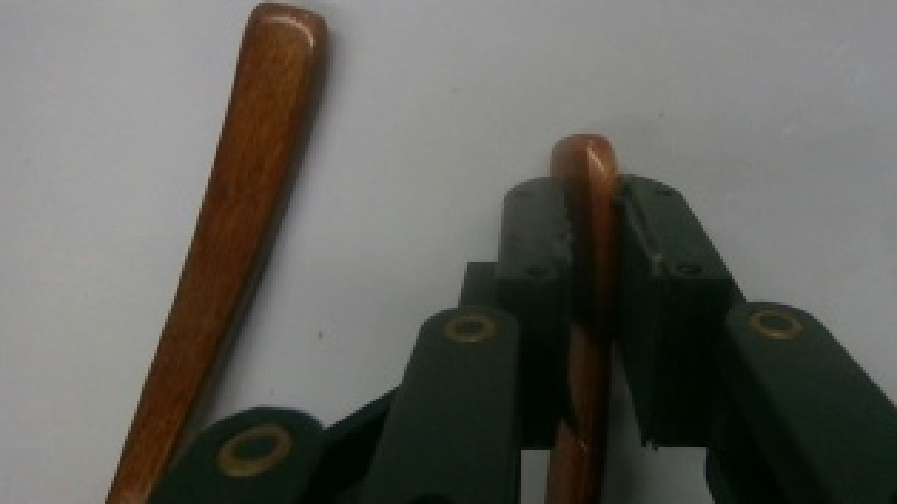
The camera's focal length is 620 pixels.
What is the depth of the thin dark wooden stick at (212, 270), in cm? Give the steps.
True span ≈ 1.3 cm
Edges: (185, 262), (250, 281)
Span in the image = √((250 - 185)² + (281 - 262)²) = 68 px
Depth = focal length · true span / span in the image = 620 · 1.3 / 68 = 11.9 cm
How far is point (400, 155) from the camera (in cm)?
11.8
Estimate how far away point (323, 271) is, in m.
0.117
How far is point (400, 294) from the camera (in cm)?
11.5
